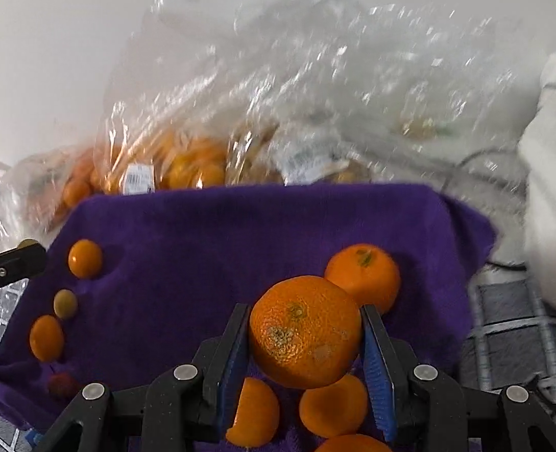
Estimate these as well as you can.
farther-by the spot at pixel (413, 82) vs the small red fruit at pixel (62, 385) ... 74mm
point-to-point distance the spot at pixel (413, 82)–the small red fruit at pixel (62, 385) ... 367mm
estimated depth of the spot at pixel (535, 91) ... 239mm
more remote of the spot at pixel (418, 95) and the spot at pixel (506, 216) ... The spot at pixel (418, 95)
